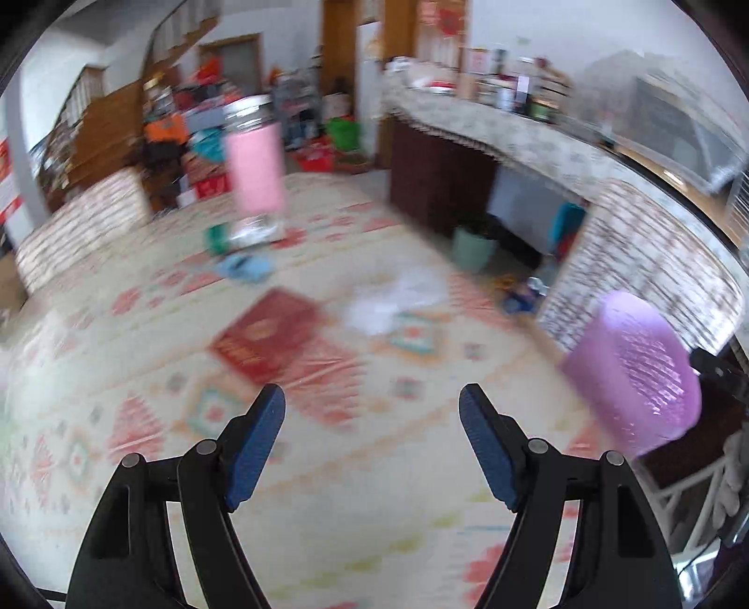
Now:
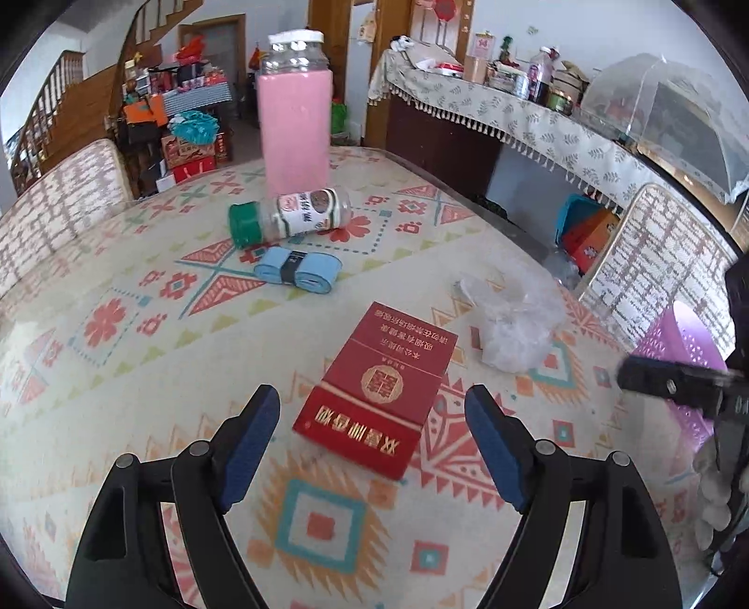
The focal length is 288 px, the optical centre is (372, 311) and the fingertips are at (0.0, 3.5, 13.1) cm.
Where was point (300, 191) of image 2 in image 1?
[261, 213]
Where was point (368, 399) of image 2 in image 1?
[247, 336]
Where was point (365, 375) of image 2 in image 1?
[252, 324]
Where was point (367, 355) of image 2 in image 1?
[258, 314]
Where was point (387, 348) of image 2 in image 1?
[271, 311]
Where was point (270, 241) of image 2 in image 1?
[237, 250]
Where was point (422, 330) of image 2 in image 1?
[299, 301]
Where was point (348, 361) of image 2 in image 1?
[246, 317]
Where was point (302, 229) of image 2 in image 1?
[256, 241]
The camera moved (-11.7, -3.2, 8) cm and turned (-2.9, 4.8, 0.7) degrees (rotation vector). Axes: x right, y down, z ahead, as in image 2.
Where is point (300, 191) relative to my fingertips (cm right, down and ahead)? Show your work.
Same point in image 1: (261, 213)
Lens distortion: too large to triangulate
Depth ~ 26.1 cm
Right of the camera ~ -7.1 cm
Down from the camera ~ -11.8 cm
Offset = (right, down, depth) - fingertips = (-7.1, -11.8, 26.1) - (0.0, 3.5, 13.1) = (-7.1, -15.3, 13.0) cm
If I closed now, would that point be between the fingertips? no
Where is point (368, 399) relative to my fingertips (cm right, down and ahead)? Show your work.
Same point in image 1: (247, 336)
Lens distortion: too large to triangulate
Depth ~ 13.4 cm
Right of the camera = (x - centre x) * depth / focal length = (368 - 372) * 13.4 / 288 = -0.2 cm
Down from the camera = (y - centre y) * depth / focal length = (399 - 311) * 13.4 / 288 = 4.1 cm
Offset = (right, down, depth) - fingertips = (-0.2, 4.1, 13.4) - (0.0, 3.5, 13.1) = (-0.2, 0.6, 0.3) cm
If I closed now, would that point be between the fingertips? yes
